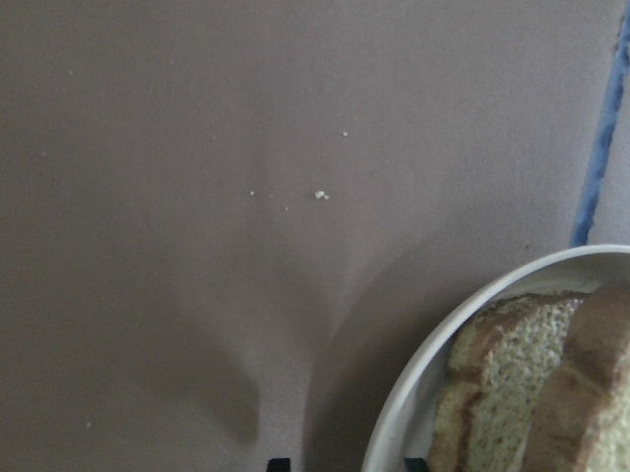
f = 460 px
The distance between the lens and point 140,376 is 0.16 m.
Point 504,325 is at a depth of 0.18 m.
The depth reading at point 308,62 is 0.16 m.
